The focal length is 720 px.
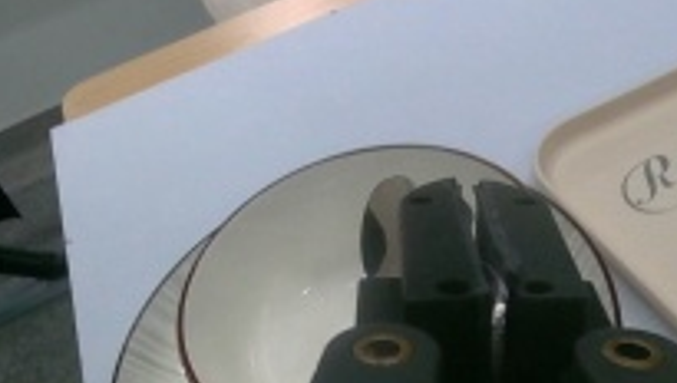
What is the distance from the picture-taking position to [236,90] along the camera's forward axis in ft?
1.503

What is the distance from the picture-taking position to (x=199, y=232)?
0.365 metres

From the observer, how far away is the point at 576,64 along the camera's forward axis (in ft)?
1.260

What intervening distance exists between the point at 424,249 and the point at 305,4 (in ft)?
1.624

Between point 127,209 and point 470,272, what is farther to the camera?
point 127,209

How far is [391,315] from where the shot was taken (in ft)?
0.297

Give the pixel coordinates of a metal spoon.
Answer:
(381, 206)

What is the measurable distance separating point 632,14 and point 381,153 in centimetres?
23.6

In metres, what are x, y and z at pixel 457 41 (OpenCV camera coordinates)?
(0.072, -0.089, 0.433)

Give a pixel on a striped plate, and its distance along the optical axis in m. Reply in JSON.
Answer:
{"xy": [146, 374], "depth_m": 0.266}

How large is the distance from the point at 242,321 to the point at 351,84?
221 millimetres

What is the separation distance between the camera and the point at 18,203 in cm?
166.3

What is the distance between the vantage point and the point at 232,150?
16.21 inches

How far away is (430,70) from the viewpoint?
16.41 inches

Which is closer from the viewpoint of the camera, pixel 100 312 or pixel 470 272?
pixel 470 272

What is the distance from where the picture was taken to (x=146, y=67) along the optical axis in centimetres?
56.2

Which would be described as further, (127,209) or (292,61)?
(292,61)

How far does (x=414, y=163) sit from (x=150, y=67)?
1.194ft

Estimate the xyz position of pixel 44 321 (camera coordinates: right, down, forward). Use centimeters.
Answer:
(-55.0, 24.9, 139.4)

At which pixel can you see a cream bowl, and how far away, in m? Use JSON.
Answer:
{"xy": [285, 312], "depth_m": 0.252}
